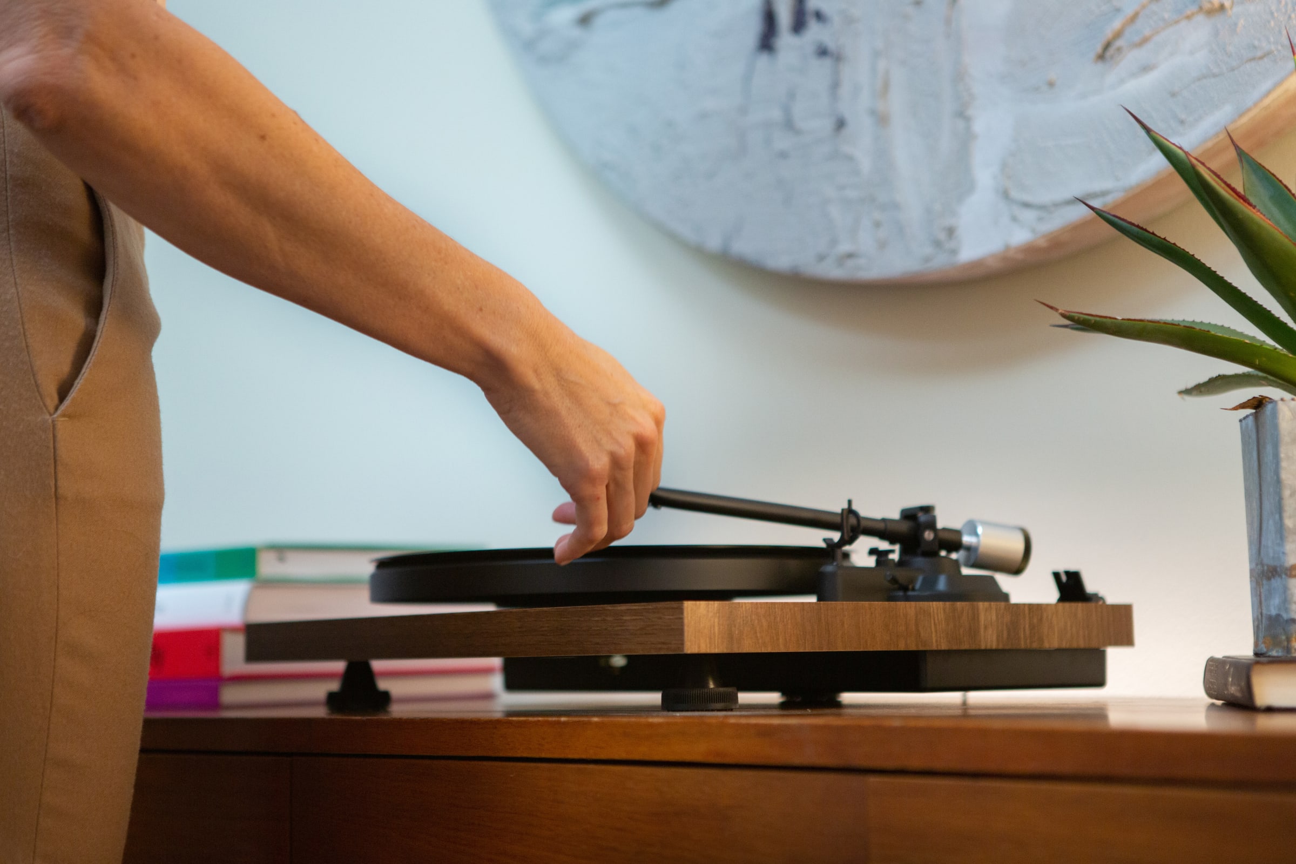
[INFO] the turntable foot located at (699,699) depth from viewpoint: 0.97 m
[INFO] depth at the black platter: 1.06 m
[INFO] measured distance the black platter located at (599,576) to the red book located at (235,663): 0.39 m
